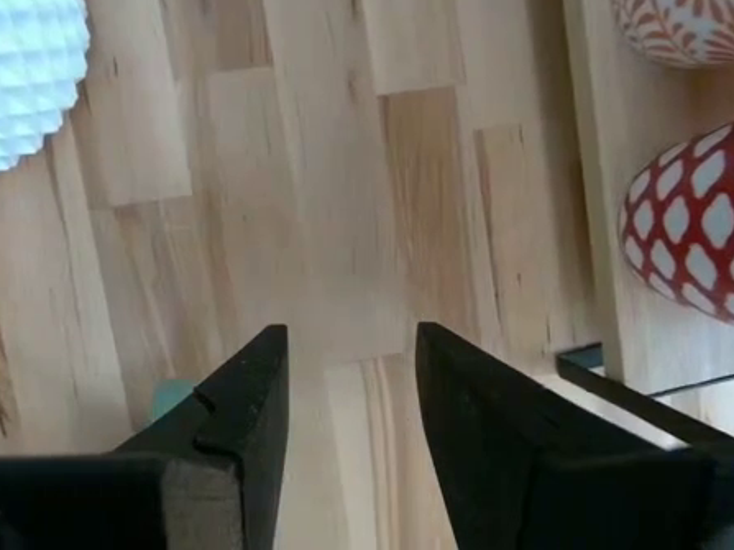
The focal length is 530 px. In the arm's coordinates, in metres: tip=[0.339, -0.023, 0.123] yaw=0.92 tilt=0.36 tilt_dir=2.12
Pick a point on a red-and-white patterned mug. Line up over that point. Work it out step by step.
Red-and-white patterned mug: at (708, 10)
Spot straight below the gripper: (291, 290)
Offset right in the picture ≈ 0.124 m
Offset up in the picture ≈ 0.096 m
Picture right, in the arm's axes = (cos(yaw), sin(yaw)) = (cos(0.92), sin(0.92)) = (0.606, 0.796)
Picture up, in the arm's axes = (-sin(yaw), cos(yaw)) = (-0.796, 0.606)
Move = offset right * picture right + offset up * picture up = 0.124 * (0.606, 0.796) + 0.096 * (-0.796, 0.606) = (-0.001, 0.157) m
Goal = tip + move = (0.339, -0.023) + (-0.001, 0.157) = (0.338, 0.134) m
Distance to move = sqrt((-0.001)^2 + 0.157^2) = 0.157 m
Lined up already (within 0.02 m)? 0.157 >= 0.02, so no
